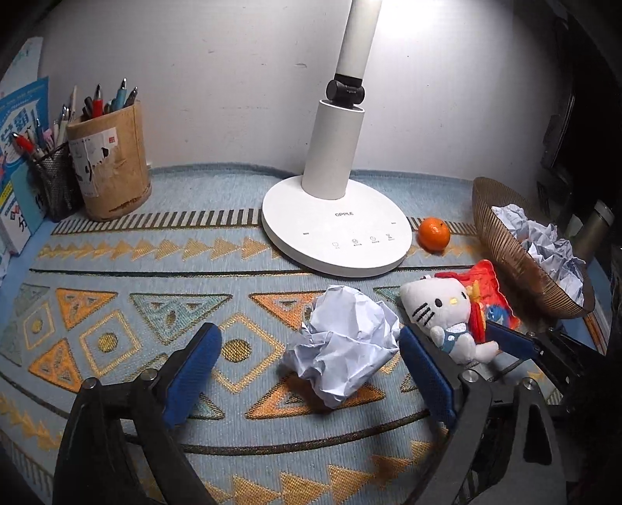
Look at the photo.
**Question:** Given point (113, 242) and the crumpled white paper ball at (344, 344), return the one closer to the camera.
**Answer:** crumpled white paper ball at (344, 344)

**Question:** Could you work out the distance between point (289, 319) and the crumpled white paper ball at (344, 344)? I need it in cm. Just the number.
**Answer:** 6.4

**Question:** Between point (485, 273) and point (222, 203), how much farther out is the latter? I need it in cm. Just the number.
**Answer:** 4.9

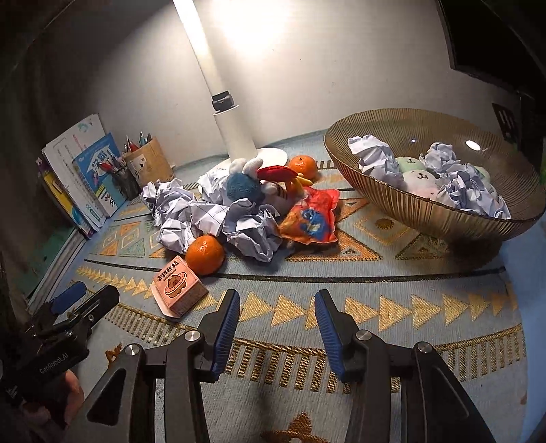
**Question:** Given the red snack packet at (312, 220) and the ribbed bowl at (410, 204), return the one closer to the camera.
**Answer:** ribbed bowl

**Question:** Could you work out the distance between the pink box at (177, 290) and the blue plush toy at (244, 186)? I need it in cm. Just the number.
**Answer:** 11.3

**Question:** Between the blue plush toy at (244, 186) and point (130, 270), how much farther out is the latter? I need it in cm. Just the number.
**Answer:** 7.0

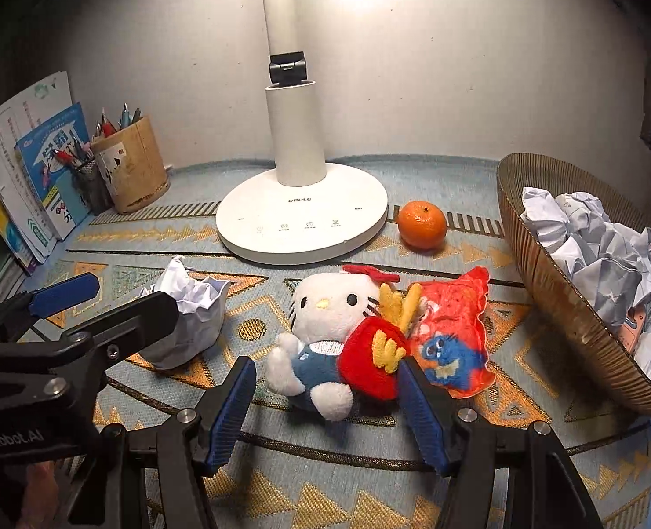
**Question:** Given the red pouch at (452, 332) and the orange at (423, 225), return the one closer to the camera.
**Answer:** red pouch

**Question:** Could you work out the distance between the ribbed bowl at (554, 288) and the orange at (423, 225)? I need it in cm. Just the number.
**Answer:** 10.8

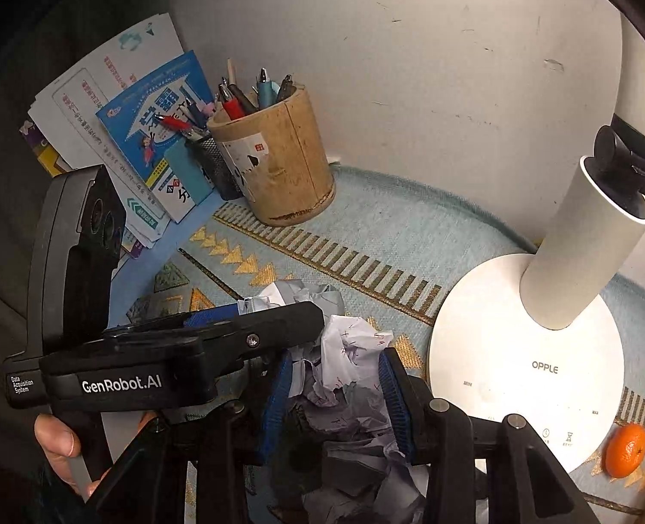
**Question:** Given the tan pen holder at (279, 168) and point (344, 401), return the one closer to the camera.
**Answer:** point (344, 401)

**Question:** Could you work out the distance between the tan pen holder at (279, 168) and point (277, 459)? I need it in cm. Just the number.
**Answer:** 20.6

